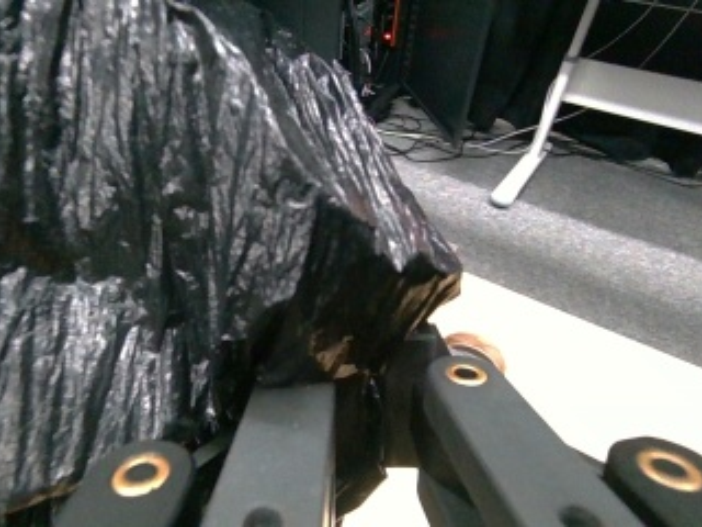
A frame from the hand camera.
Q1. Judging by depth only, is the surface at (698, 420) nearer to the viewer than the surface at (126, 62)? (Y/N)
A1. N.

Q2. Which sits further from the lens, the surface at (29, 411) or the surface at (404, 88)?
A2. The surface at (404, 88).

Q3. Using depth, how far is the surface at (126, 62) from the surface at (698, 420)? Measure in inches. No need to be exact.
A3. 15 inches.

